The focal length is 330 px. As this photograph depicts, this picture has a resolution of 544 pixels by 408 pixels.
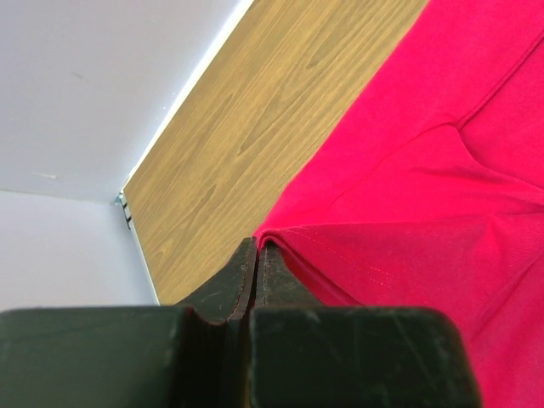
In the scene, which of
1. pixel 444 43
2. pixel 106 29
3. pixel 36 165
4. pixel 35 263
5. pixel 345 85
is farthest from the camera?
pixel 36 165

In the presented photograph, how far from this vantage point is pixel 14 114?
0.398 metres

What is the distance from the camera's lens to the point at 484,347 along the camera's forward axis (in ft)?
0.680

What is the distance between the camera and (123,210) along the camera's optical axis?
1.948 ft

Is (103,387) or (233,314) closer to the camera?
(103,387)

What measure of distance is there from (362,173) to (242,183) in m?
0.149

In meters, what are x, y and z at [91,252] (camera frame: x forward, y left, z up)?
(0.503, 0.279, -0.067)

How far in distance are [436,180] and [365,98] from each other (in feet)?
0.314

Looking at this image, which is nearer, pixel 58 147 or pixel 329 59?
pixel 329 59

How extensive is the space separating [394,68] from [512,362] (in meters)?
0.228

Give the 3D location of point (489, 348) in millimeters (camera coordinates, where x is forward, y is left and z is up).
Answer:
(206, -134, -87)

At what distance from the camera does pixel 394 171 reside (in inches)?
10.42

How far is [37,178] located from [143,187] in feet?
0.485

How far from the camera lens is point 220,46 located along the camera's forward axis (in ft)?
1.418

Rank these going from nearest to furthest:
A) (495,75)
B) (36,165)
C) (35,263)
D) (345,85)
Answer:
1. (495,75)
2. (345,85)
3. (35,263)
4. (36,165)

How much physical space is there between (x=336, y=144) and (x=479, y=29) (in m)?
0.134

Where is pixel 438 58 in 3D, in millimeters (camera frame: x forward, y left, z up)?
(255, -127, 117)

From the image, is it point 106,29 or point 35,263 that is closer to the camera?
point 106,29

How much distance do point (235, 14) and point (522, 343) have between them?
445mm

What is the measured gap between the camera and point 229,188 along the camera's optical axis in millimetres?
394

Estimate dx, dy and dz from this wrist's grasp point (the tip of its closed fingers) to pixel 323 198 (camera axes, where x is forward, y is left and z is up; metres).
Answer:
(0.150, -0.050, 0.026)

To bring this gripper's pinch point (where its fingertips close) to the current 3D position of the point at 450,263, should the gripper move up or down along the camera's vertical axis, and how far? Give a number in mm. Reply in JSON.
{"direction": "down", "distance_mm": 20}

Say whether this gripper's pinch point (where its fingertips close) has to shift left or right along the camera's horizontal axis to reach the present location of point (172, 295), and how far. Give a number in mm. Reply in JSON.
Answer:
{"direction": "left", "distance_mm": 130}

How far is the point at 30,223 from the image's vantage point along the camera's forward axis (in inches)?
18.38

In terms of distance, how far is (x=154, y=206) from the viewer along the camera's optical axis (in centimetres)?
48.9

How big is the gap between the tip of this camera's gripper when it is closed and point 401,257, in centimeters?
12.3

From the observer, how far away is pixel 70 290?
0.445 m
